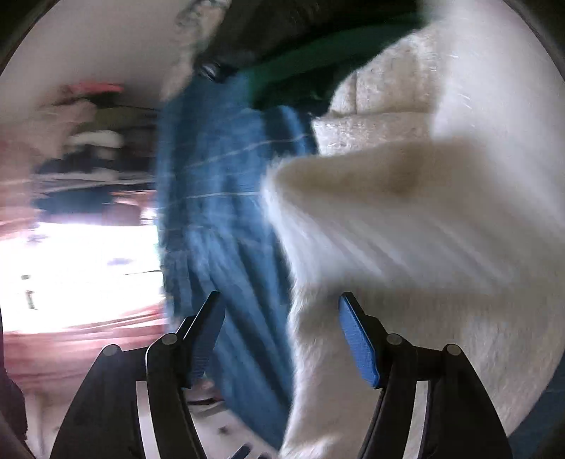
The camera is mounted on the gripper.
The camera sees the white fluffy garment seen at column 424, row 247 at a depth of 11.2 centimeters.
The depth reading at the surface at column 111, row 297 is 152.0 centimeters.
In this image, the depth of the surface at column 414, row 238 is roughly 11.5 centimeters.
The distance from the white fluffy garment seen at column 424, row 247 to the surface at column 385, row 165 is 5.8 centimeters.
